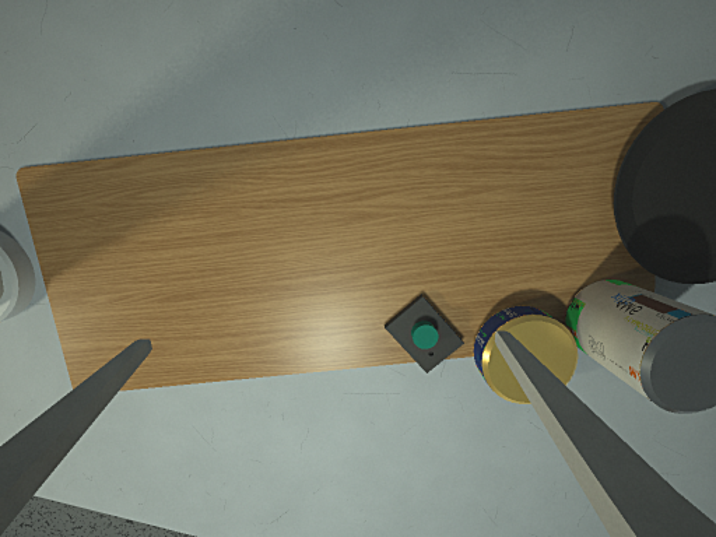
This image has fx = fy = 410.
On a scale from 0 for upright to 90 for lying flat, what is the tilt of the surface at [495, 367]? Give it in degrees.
89

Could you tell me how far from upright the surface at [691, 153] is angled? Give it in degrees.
90

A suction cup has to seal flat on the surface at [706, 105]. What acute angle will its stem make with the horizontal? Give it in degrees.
68

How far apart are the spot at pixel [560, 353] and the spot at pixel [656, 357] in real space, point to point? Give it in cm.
8

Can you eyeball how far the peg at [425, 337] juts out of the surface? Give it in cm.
1

